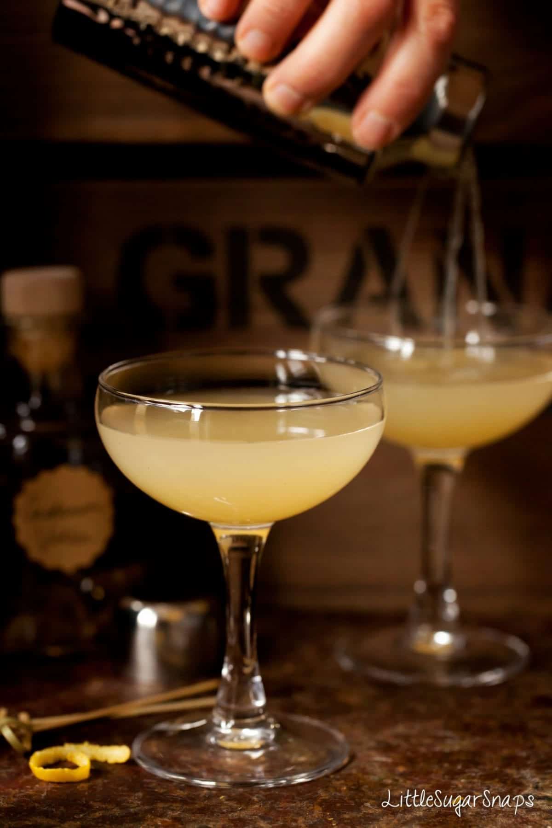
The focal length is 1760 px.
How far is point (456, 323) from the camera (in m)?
0.733
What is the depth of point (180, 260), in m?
0.741
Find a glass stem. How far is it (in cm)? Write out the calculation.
Position in the image: (242, 645)
Edge pixels: (240, 529), (242, 749)
Span in pixels = sqrt((242 - 240)^2 + (749 - 529)^2) = 220 px
Actual span ≈ 7.5 cm
Depth = focal length * actual span / span in pixels = 1760 * 7.5 / 220 = 60.0 cm
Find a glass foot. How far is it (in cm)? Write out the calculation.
Position in the image: (242, 765)
Edge pixels: (134, 755), (347, 753)
Span in pixels = sqrt((347 - 134)^2 + (755 - 753)^2) = 213 px
Actual span ≈ 7.2 cm
Depth = focal length * actual span / span in pixels = 1760 * 7.2 / 213 = 59.5 cm
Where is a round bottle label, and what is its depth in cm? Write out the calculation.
Position in the image: (64, 517)
Edge pixels: (50, 569), (78, 466)
Span in pixels = sqrt((78 - 50)^2 + (569 - 466)^2) = 107 px
Actual span ≈ 4.1 cm
Depth = focal length * actual span / span in pixels = 1760 * 4.1 / 107 = 67.4 cm
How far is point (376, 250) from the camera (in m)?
0.744
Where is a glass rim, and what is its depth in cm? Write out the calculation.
Position in the image: (239, 352)
Edge pixels: (98, 379), (381, 376)
Span in pixels = sqrt((381 - 98)^2 + (379 - 376)^2) = 283 px
Actual span ≈ 9.5 cm
Depth = focal length * actual span / span in pixels = 1760 * 9.5 / 283 = 59.1 cm
